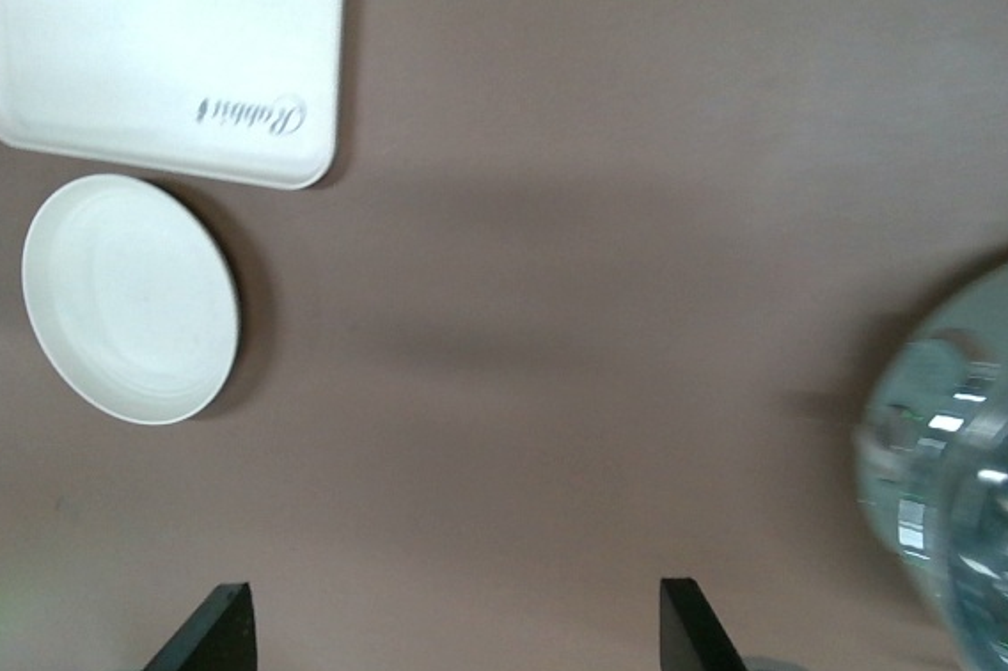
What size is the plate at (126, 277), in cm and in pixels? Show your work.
Real span ≈ 20.0 cm
Opposite edges: (58, 190), (202, 407)
Span in the image = sqrt((202 - 58)^2 + (407 - 190)^2) = 260 px
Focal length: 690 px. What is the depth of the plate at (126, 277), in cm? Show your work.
Distance from the camera = focal length * real span / span in the image = 690 * 20.0 / 260 = 53.1 cm
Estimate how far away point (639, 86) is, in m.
0.411
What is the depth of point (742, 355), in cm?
43.8
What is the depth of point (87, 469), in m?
0.622
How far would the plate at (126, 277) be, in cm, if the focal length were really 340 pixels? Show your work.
Distance from the camera = focal length * real span / span in the image = 340 * 20.0 / 260 = 26.2 cm
